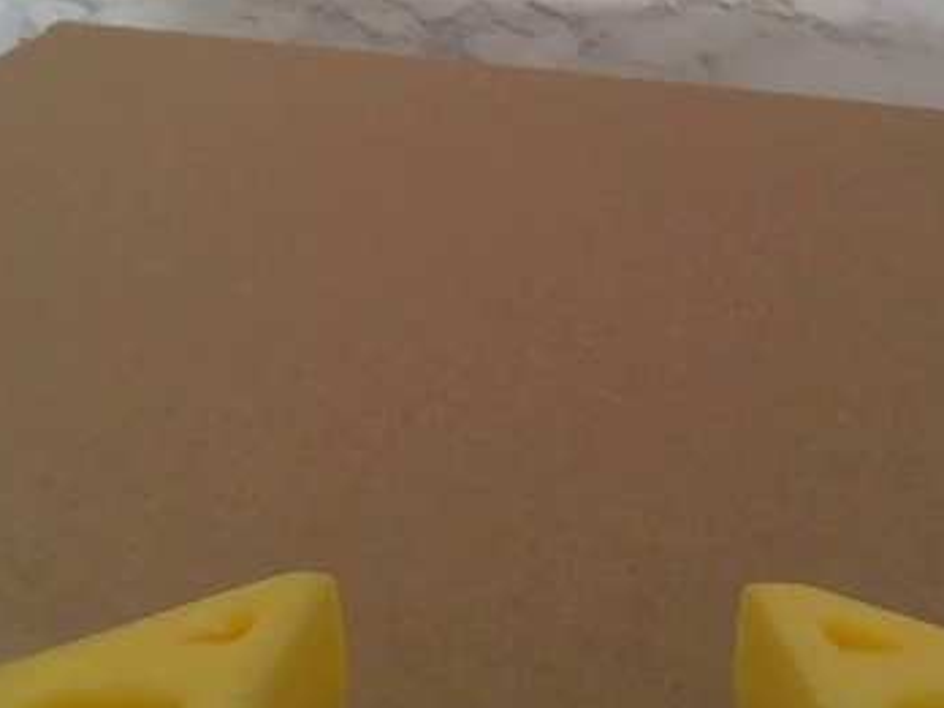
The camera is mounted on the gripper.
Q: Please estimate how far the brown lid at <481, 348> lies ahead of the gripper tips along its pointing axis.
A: About 8.4 centimetres.
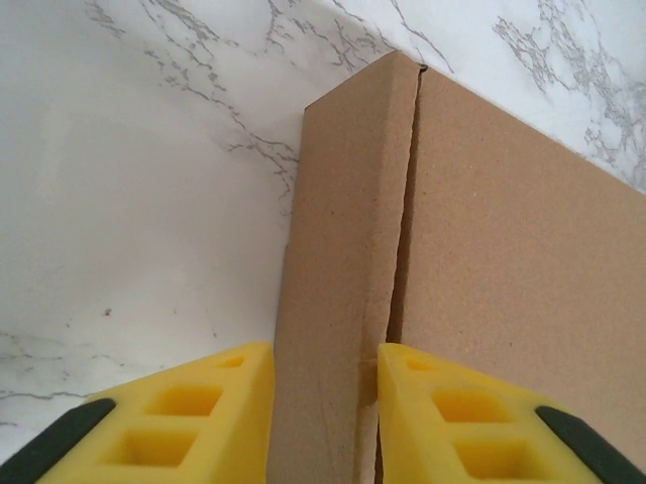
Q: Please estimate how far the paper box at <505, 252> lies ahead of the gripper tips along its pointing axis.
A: About 3.5 centimetres.
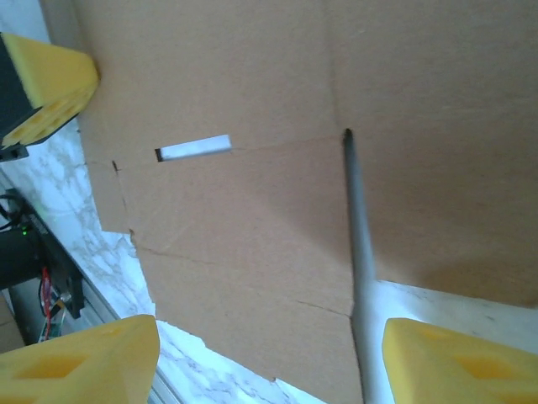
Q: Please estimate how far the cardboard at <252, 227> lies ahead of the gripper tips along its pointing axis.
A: About 5.2 centimetres.
